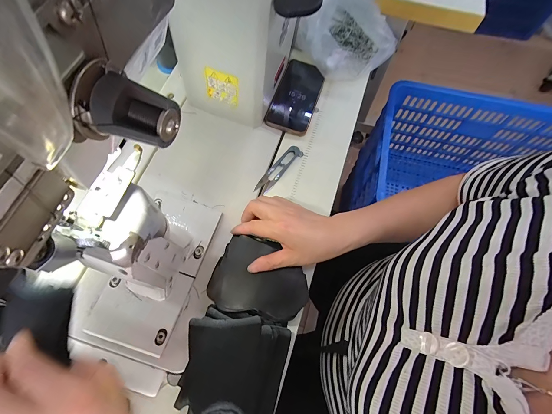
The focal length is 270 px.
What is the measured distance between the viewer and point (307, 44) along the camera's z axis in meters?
0.489

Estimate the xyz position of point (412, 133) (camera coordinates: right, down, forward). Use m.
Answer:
(0.463, -0.248, 0.910)

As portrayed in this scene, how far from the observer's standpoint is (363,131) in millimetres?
1296

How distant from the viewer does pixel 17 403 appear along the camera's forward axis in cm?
17.5

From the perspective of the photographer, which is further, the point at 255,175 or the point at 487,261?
the point at 255,175

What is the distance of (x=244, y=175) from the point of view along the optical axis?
0.438 metres

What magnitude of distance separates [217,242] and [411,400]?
0.927 feet

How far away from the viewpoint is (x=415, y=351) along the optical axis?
21.0 centimetres

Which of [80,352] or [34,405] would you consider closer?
[34,405]

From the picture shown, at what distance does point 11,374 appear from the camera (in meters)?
0.179

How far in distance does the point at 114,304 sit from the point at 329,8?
23.02 inches

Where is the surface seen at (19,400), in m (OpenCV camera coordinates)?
(-0.169, 0.128, 0.177)

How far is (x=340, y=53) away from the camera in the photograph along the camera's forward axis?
0.471 m

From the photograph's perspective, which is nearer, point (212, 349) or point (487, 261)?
point (487, 261)

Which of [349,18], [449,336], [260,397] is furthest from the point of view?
[349,18]

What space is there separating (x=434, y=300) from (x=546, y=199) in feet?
0.363

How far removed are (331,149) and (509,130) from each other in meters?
0.721

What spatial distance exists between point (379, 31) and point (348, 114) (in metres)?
0.171

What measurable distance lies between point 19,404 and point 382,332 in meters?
0.272

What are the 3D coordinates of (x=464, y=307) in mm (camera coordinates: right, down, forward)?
(141, 75, 201)

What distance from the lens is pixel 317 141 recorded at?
1.530 ft

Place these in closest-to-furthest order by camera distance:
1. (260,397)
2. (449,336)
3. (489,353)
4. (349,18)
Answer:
(489,353) → (449,336) → (260,397) → (349,18)

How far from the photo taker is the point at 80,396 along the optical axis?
0.645 ft
